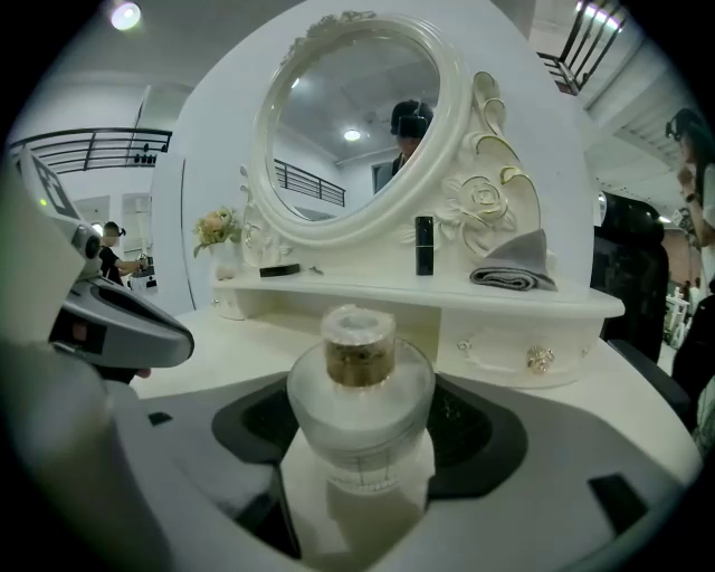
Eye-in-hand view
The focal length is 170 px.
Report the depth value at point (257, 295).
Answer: 35.3 cm
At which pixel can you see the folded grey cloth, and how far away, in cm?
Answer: (508, 275), 11.6 cm
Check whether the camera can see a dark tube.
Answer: yes
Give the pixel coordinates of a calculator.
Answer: no calculator in this image
